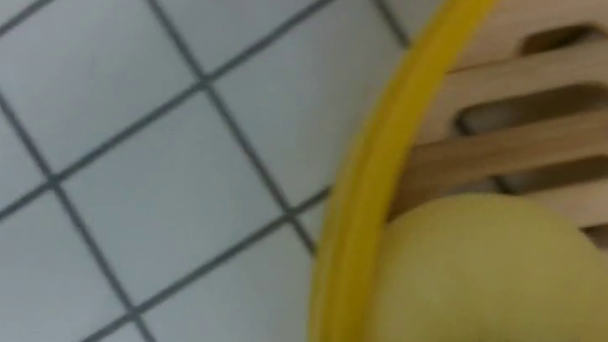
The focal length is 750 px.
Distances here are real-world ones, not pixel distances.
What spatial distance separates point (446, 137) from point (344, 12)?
1.94 inches

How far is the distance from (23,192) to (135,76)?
43 mm

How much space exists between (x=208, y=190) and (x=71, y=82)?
0.047m

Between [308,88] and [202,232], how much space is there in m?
0.046

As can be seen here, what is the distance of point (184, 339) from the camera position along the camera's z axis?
19.2 centimetres

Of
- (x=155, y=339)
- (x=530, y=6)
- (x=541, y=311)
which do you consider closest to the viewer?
(x=541, y=311)

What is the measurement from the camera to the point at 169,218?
194mm

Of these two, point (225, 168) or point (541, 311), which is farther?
point (225, 168)

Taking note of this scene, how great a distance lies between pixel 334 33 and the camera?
0.199 meters

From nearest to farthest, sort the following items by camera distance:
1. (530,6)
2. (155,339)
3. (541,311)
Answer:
(541,311) → (530,6) → (155,339)

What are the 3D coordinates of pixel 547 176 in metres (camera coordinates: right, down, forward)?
(0.053, 0.002, 0.174)

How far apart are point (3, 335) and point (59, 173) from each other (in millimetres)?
45

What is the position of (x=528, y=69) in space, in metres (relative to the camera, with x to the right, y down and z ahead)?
(0.047, -0.021, 0.171)

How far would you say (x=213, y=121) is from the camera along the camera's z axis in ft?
0.646

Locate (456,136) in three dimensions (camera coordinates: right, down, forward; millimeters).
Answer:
(33, -7, 171)

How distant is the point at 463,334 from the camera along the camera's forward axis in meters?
0.120

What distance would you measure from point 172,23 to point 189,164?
0.037 m

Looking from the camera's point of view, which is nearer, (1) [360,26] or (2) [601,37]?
(2) [601,37]

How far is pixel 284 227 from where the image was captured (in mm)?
194

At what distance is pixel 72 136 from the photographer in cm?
19.6

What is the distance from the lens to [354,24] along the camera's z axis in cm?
20.0

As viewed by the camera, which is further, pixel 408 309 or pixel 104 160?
pixel 104 160

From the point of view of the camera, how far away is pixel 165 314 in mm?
192
